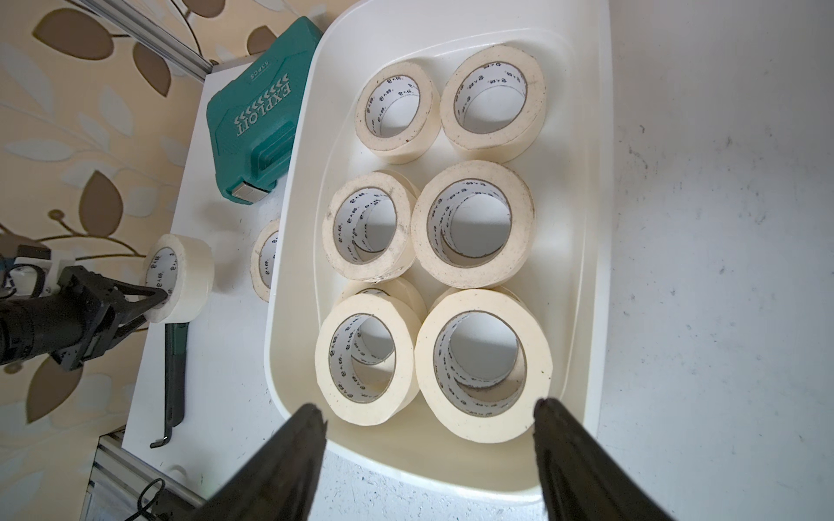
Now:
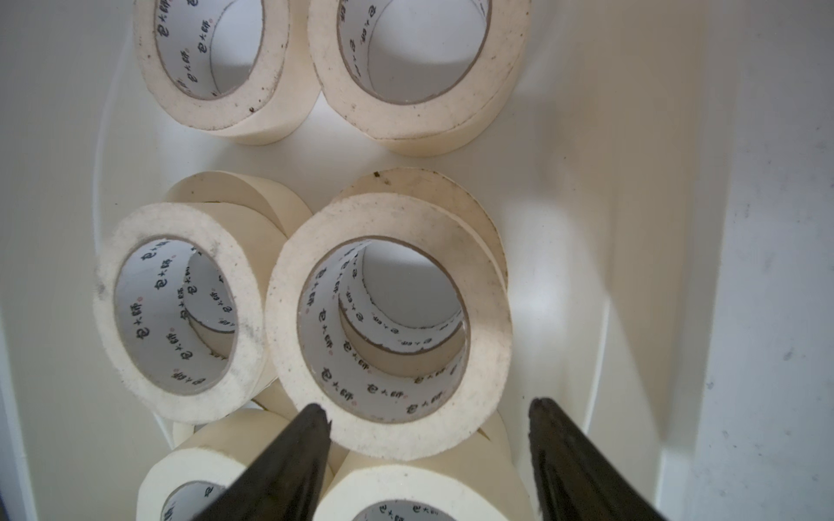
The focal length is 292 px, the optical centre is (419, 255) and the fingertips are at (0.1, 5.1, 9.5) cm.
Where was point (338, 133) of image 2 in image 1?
[444, 154]
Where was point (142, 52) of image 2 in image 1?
[357, 119]
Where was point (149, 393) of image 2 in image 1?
[342, 264]
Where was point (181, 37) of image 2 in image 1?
[373, 114]
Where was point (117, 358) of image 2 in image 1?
[329, 248]
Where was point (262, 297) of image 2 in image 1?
[411, 211]
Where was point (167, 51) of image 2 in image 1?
[368, 119]
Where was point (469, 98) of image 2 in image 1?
[515, 129]
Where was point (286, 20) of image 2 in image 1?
[430, 102]
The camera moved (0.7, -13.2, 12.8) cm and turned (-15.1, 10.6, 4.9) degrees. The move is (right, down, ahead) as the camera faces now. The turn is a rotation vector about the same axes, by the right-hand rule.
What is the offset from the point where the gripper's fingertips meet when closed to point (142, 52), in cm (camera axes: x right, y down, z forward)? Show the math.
In image 1: (357, 119)
Lens distortion: small
With the camera's turn undone = (357, 119) rotated by (15.1, -10.6, -4.9) degrees = (260, 5)
Shift in x = 260 - 142 = 118 px
Pixels from centre = 260 - 419 = -159 px
Depth = (focal length * move right - pixels from centre * move ahead) / shift = (292 * 0.7 - (-159) * 12.8) / 118 = (204.4 - (-2035.2)) / 118 = 2239.6 / 118 = 19.0 cm
Right of the camera: about -18.1 cm
Down from the camera: about -12.3 cm
Offset = (right, down, depth) - fingertips = (-18.1, -12.3, 19.0) - (0.1, 5.1, 9.5) = (-18.2, -17.4, 9.5) cm
Between the fingers? no
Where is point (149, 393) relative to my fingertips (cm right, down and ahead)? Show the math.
In image 1: (342, 264)
Lens distortion: small
With the camera's turn undone = (342, 264) rotated by (15.1, -10.6, -4.9) degrees = (275, 193)
Shift in y = 193 - 393 = -200 px
Pixels from centre = 193 - 255 = -62 px
Depth = (focal length * move down - pixels from centre * move ahead) / shift = (292 * (-13.2) - (-62) * 12.8) / (-200) = (-3854.4 - (-793.6)) / (-200) = -3060.8 / (-200) = 15.3 cm
Right of the camera: about -14.2 cm
Down from the camera: about 6.7 cm
Offset = (right, down, depth) - fingertips = (-14.2, 6.7, 15.3) - (0.1, 5.1, 9.5) = (-14.3, 1.6, 5.8) cm
Between the fingers? no
